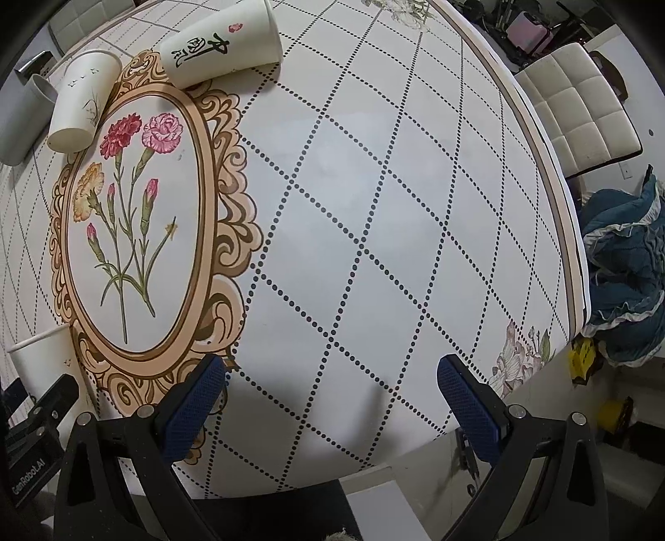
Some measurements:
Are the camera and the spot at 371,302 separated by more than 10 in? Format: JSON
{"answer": false}

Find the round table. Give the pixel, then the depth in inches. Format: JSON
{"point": [374, 207], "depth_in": 7}

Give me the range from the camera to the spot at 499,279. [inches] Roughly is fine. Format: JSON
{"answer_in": 8}

